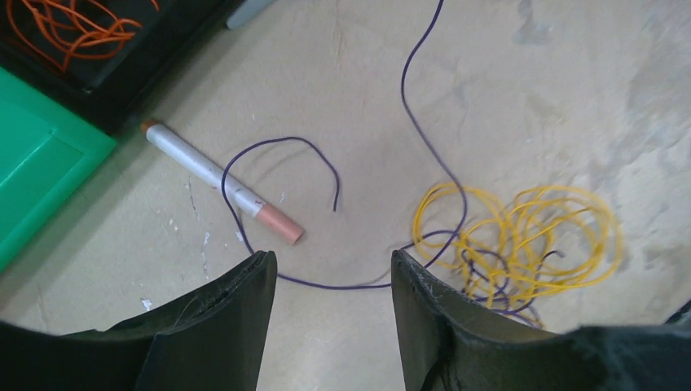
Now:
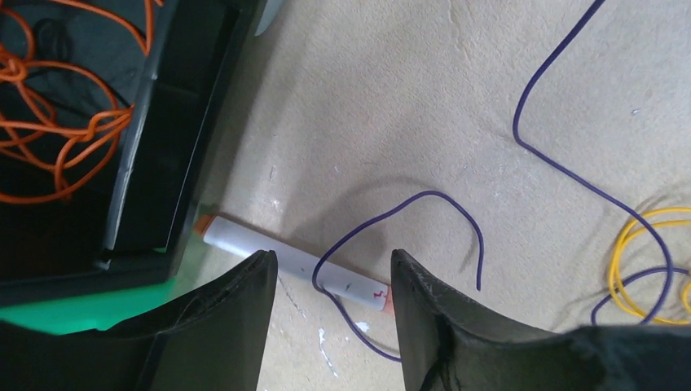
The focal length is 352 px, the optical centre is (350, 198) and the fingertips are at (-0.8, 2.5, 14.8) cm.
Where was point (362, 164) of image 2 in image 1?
[270, 117]
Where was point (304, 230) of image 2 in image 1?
[220, 152]
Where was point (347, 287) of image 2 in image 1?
[236, 190]
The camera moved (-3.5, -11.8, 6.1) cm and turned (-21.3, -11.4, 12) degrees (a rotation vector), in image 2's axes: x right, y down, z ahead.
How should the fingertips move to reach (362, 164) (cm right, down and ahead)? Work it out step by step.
Same point in image 1: (270, 117)
Lens distortion: small
Corrected for the turn = (270, 117) rotated by (21.3, 11.4, -12) degrees = (303, -20)
Disparity in y = -20 - 164 = -184 px
Pixels from centre = -20 - 198 = -218 px
Depth = (focal length × move down - pixels from centre × move ahead) / disparity = (352 × (-11.8) - (-218) × 6.1) / (-184) = (-4153.6 - (-1329.8)) / (-184) = -2823.8 / (-184) = 15.3 cm
Right of the camera = (x - centre x) × depth / focal length = (362 - 350) × 15.3 / 352 = 0.5 cm
Down from the camera = (y - centre y) × depth / focal length = (164 - 198) × 15.3 / 352 = -1.5 cm
From the fingertips = (right, down, depth) - fingertips = (0.5, -1.5, 15.3) - (-0.8, 2.5, 14.8) = (1.3, -4.0, 0.5) cm
Between the fingers? no
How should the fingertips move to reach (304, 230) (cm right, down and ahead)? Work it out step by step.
Same point in image 1: (220, 152)
Lens distortion: small
Corrected for the turn = (220, 152) rotated by (21.3, 11.4, -12) degrees = (264, 37)
Disparity in y = 37 - 230 = -193 px
Pixels from centre = 37 - 198 = -161 px
Depth = (focal length × move down - pixels from centre × move ahead) / disparity = (352 × (-11.8) - (-161) × 6.1) / (-193) = (-4153.6 - (-982.1)) / (-193) = -3171.5 / (-193) = 16.4 cm
Right of the camera = (x - centre x) × depth / focal length = (304 - 350) × 16.4 / 352 = -2.1 cm
Down from the camera = (y - centre y) × depth / focal length = (230 - 198) × 16.4 / 352 = 1.5 cm
From the fingertips = (right, down, depth) - fingertips = (-2.1, 1.5, 16.4) - (-0.8, 2.5, 14.8) = (-1.3, -1.0, 1.6) cm
Between the fingers? no
